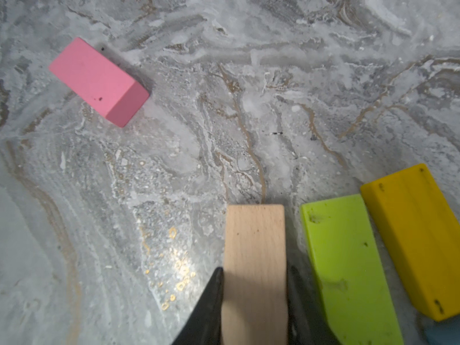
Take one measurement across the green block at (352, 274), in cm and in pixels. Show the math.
Physical span ~ 3.0 cm
Endpoints: (317, 284), (382, 266)
Apparent span = sqrt((382 - 317)**2 + (284 - 266)**2) = 67 px
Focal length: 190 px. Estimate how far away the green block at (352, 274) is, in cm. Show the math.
Depth = focal length * physical span / apparent span = 190 * 3.0 / 67 = 8.5 cm
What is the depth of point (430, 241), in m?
0.087
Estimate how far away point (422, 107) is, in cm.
11.4
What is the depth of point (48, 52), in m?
0.141
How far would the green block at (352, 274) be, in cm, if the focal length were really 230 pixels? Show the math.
Depth = focal length * physical span / apparent span = 230 * 3.0 / 67 = 10.3 cm
